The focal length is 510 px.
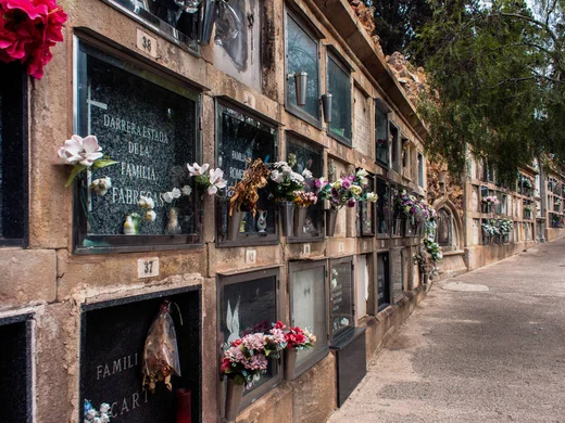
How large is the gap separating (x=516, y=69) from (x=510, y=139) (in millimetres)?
1015

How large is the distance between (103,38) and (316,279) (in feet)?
10.7

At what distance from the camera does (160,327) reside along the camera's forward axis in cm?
270

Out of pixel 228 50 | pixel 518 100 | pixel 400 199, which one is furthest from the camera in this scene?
pixel 400 199

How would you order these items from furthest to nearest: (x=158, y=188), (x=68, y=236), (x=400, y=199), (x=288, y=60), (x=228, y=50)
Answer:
(x=400, y=199), (x=288, y=60), (x=228, y=50), (x=158, y=188), (x=68, y=236)

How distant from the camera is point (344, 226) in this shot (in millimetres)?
5950

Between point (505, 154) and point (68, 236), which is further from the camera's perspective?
point (505, 154)

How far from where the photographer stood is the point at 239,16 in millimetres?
3749

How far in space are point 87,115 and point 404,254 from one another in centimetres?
798

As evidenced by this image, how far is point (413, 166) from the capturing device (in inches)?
426

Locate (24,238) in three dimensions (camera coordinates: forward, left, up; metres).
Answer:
(1.85, 0.95, -0.10)

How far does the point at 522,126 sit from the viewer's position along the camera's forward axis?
672 centimetres

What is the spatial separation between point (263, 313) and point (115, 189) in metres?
1.78

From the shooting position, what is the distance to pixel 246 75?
3.81 metres

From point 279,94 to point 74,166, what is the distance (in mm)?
2503

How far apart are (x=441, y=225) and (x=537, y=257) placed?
693 cm

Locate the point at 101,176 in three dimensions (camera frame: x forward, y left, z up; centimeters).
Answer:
(225, 80, 16)

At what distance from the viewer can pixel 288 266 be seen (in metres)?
4.21

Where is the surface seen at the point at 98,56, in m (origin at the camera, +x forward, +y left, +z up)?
(2.24, 0.81, 0.68)

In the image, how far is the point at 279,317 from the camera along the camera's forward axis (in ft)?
13.1

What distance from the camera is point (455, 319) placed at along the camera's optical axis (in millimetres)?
8657

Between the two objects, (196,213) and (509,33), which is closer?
(196,213)
